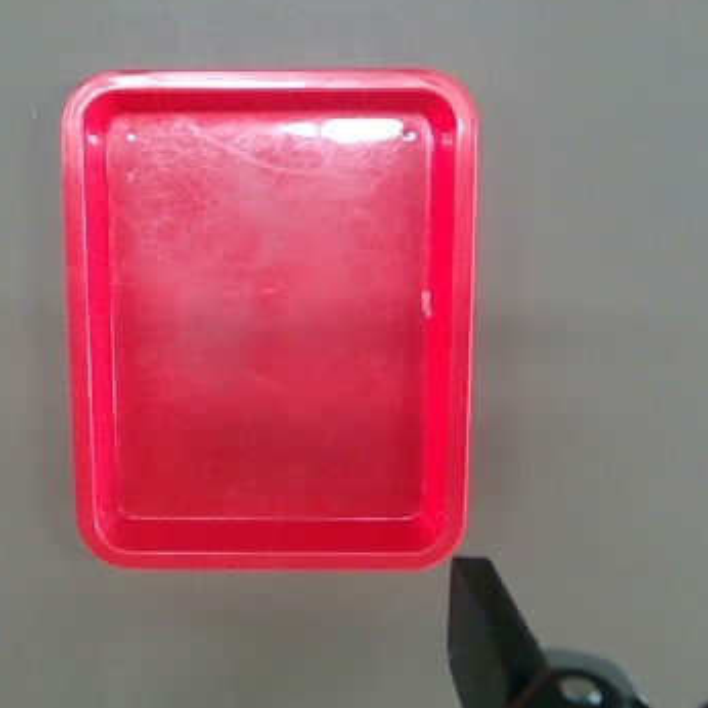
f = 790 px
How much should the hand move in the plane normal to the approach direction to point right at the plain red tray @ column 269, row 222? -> 0.9 cm to the right, 5.9 cm up
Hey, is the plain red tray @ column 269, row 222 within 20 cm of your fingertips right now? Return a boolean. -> False
